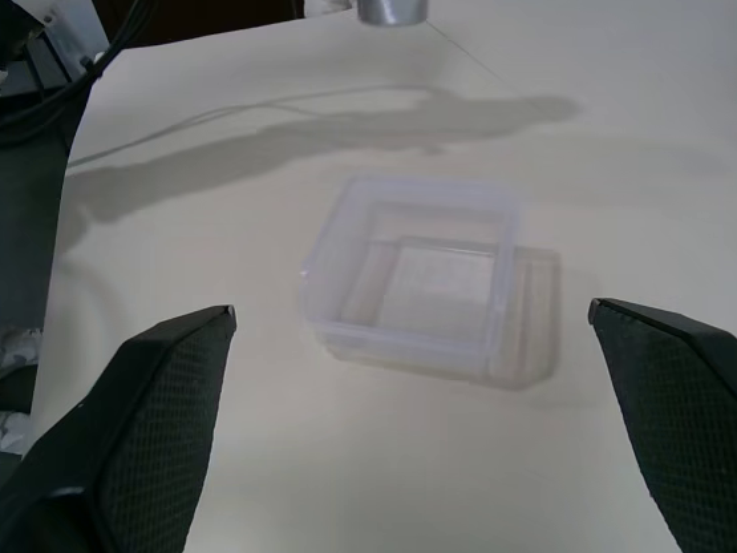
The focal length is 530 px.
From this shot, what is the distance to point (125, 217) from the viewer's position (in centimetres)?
40.4

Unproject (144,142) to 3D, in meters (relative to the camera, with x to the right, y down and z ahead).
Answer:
(-0.201, -0.120, 0.477)

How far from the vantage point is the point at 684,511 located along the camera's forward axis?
0.073 metres

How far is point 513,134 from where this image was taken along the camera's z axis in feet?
1.466

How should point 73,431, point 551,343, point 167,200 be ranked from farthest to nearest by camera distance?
point 167,200
point 551,343
point 73,431

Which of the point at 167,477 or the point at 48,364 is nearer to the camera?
the point at 167,477

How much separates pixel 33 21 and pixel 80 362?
0.659 feet

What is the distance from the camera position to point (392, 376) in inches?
10.95

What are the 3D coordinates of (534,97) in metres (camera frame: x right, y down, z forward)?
(0.156, -0.168, 0.495)

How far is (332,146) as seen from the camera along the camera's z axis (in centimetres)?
45.0

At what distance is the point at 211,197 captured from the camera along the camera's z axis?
41.0cm

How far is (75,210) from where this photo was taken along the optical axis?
1.362ft

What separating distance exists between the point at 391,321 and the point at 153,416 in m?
0.240

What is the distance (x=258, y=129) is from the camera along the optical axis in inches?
18.87

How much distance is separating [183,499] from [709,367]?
0.074 metres

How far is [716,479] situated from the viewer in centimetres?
6.7

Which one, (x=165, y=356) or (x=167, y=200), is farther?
(x=167, y=200)

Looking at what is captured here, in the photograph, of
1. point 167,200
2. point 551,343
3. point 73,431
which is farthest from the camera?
point 167,200

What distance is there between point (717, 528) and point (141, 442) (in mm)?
73

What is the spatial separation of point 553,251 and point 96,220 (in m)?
0.332

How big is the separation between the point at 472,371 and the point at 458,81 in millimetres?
354

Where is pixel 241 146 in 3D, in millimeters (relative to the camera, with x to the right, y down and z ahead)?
(-110, -112, 460)

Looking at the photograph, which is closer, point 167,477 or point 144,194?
point 167,477
